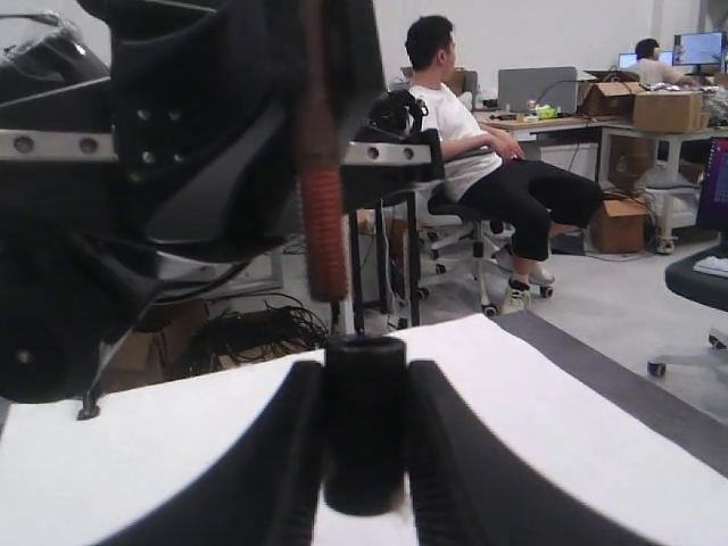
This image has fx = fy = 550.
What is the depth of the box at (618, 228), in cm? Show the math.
Physical size ~ 29.3 cm
Edges: (617, 252), (620, 200)
Apparent size = sqrt((620 - 617)**2 + (252 - 200)**2) = 52 px
Depth = focal length * physical size / apparent size = 550 * 29.3 / 52 = 309.9 cm
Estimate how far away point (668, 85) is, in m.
3.23
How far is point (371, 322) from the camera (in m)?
2.42
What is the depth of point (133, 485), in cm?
50.3
